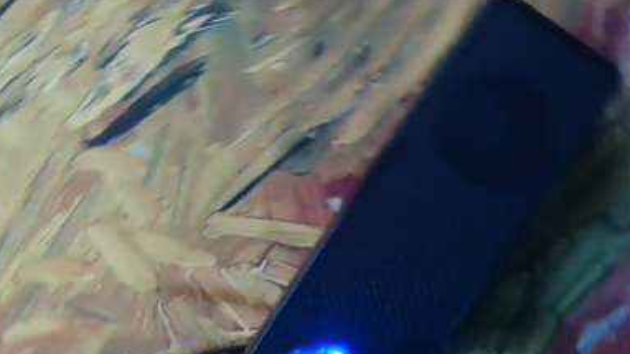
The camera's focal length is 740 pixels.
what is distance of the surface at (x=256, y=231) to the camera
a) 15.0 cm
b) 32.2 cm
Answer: b
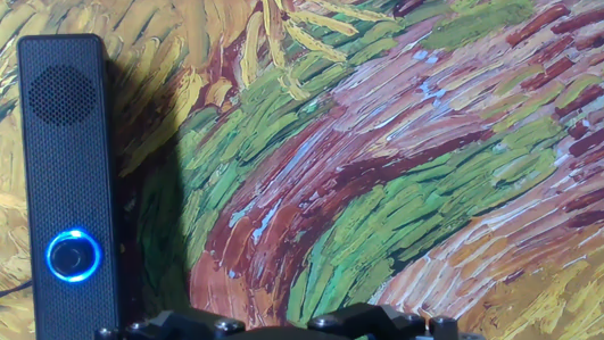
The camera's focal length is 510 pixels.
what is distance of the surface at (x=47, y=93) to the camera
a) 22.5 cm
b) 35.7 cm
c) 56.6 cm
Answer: b
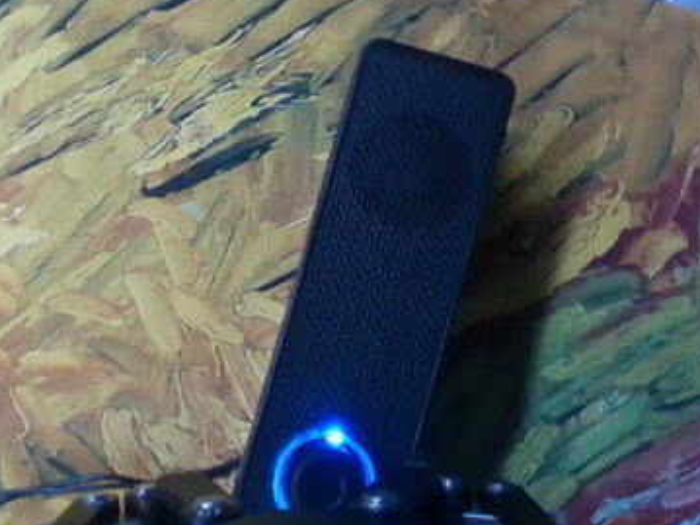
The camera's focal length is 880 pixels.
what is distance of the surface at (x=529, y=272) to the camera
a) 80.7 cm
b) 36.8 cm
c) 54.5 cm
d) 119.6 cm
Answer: b
